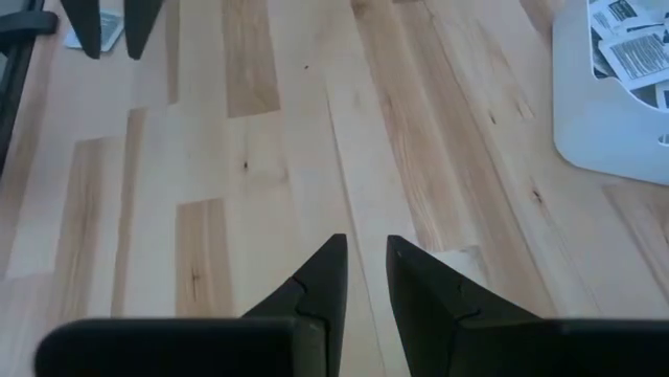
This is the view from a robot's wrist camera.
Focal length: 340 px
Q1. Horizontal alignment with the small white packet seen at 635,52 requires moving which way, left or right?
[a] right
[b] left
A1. [a] right

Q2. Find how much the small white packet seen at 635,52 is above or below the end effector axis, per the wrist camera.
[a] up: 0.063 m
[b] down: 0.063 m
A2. [a] up: 0.063 m

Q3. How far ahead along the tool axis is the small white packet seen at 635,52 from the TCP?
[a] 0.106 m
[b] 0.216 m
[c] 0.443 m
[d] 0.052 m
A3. [b] 0.216 m

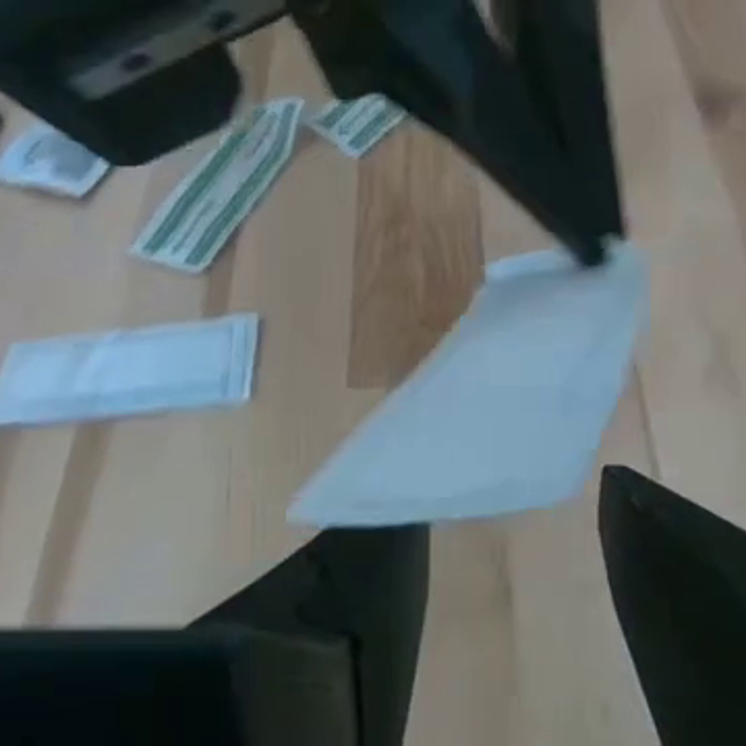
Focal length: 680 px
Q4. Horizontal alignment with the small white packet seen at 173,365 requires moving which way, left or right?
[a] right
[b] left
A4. [b] left

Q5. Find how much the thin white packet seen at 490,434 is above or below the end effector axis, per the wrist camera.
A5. up: 0.011 m

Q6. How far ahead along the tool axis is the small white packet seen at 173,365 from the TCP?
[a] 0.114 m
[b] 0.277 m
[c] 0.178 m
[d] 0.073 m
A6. [a] 0.114 m

